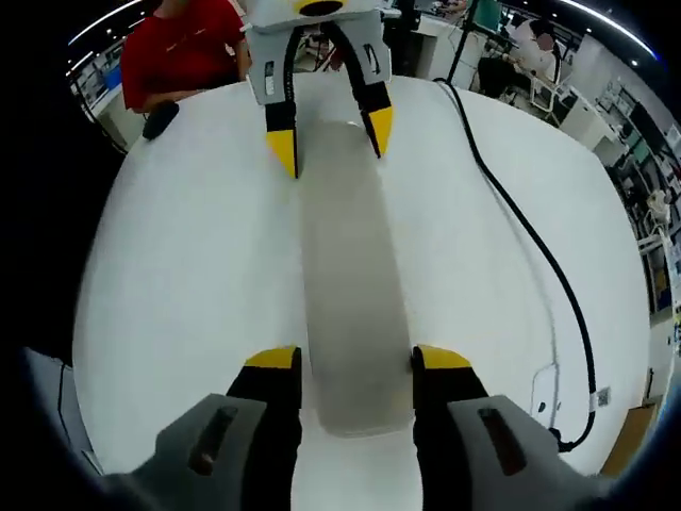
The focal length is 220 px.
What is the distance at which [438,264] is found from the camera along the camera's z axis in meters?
0.163

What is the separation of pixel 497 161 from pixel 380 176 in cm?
16.1

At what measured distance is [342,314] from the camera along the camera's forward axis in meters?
0.130

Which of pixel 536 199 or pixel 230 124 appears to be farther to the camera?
pixel 230 124

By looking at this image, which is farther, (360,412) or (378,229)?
(378,229)

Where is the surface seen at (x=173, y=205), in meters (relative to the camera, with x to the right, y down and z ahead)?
(-0.184, -0.044, 0.175)

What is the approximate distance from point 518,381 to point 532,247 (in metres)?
0.131

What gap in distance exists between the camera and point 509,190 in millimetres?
203

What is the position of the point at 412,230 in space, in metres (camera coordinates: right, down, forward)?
(0.047, -0.014, 0.174)

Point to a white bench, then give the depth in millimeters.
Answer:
(192,266), 151 millimeters

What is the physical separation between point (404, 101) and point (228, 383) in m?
0.364

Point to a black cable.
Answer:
[540, 244]

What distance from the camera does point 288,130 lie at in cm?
14.5

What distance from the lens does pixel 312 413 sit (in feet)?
0.381

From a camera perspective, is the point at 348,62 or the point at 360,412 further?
the point at 348,62

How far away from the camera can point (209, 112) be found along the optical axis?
24.6 cm

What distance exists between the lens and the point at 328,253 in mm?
147

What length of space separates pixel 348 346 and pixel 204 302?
112mm

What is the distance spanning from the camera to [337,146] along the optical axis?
19.1 cm
